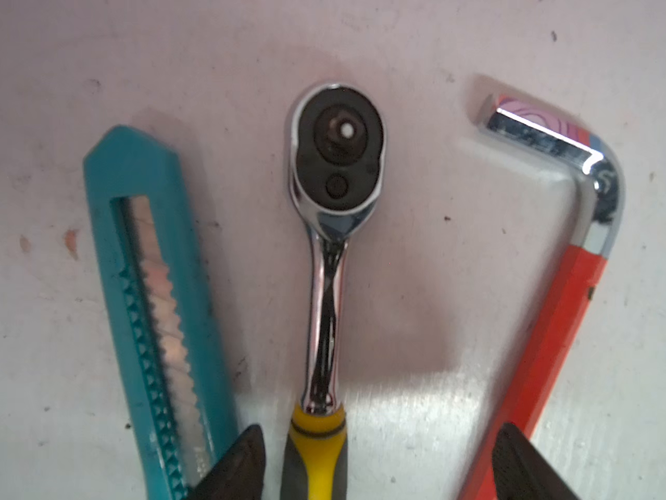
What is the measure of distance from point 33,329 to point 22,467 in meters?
0.044

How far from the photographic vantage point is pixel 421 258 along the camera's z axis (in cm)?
10.6

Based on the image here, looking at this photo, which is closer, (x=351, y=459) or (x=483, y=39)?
(x=483, y=39)

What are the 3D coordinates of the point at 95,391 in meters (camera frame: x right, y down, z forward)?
(-0.072, 0.041, 0.118)

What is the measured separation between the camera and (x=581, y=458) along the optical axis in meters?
0.116

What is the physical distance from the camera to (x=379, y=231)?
106 millimetres

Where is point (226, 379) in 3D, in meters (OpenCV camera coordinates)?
(-0.030, 0.036, 0.109)

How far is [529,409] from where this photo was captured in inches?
4.01

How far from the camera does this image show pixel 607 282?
0.104 m

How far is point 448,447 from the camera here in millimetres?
118

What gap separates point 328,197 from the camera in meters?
0.090

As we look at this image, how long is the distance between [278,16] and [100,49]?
1.88 inches

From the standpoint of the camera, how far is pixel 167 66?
0.331 feet

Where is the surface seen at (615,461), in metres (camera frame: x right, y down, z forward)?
(0.103, 0.072, 0.115)

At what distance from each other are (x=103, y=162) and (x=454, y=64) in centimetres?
9.7

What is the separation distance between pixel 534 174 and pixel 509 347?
0.053m

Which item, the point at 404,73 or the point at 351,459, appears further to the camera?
the point at 351,459

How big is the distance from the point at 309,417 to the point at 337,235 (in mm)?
51

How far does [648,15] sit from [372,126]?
0.089 meters

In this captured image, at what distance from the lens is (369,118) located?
3.42 inches
